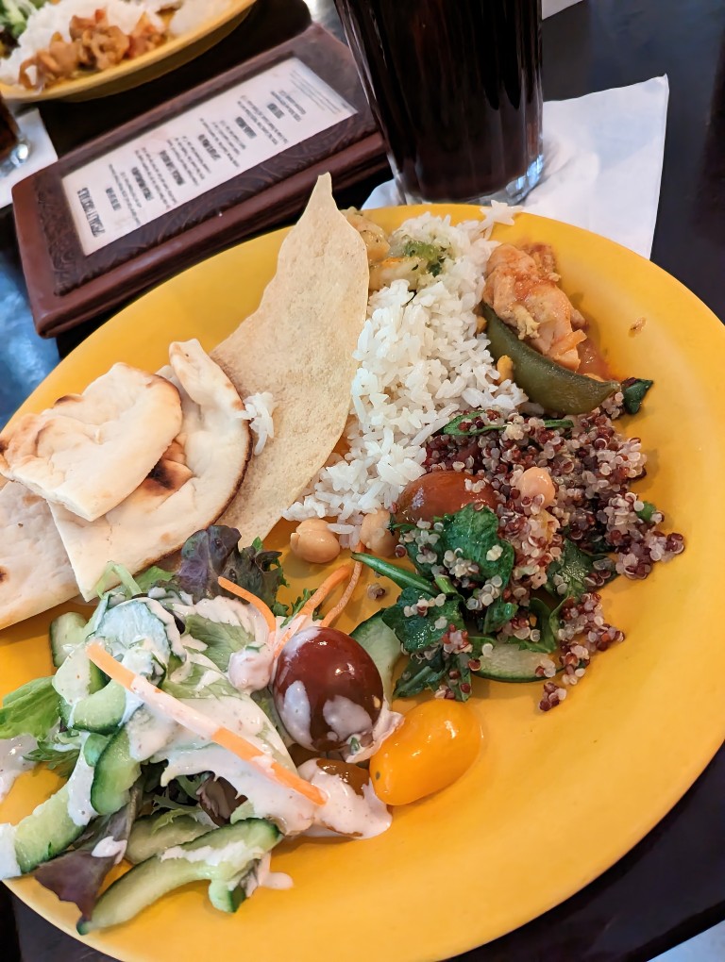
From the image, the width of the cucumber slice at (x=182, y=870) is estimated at 1.6 centimetres.
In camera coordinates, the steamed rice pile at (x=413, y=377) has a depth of 34.4 centimetres.
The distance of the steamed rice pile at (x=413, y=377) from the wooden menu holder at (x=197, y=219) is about 13.4 centimetres.
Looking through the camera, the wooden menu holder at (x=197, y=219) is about 42.1 centimetres away.
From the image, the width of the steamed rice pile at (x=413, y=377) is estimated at 5.4 centimetres.
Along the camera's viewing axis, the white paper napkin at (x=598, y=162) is 38.5 centimetres out.
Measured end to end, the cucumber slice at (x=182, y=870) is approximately 5.5 centimetres.
